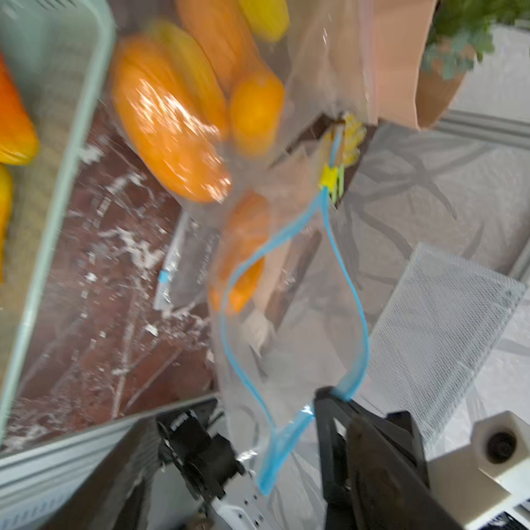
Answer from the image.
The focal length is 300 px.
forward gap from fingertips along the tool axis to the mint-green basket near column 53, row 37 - 20 cm
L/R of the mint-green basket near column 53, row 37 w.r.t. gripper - Left
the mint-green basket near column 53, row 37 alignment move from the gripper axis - 14 cm to the left and 13 cm up
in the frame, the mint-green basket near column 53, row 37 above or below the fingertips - Above
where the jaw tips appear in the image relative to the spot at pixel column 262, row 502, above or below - Above
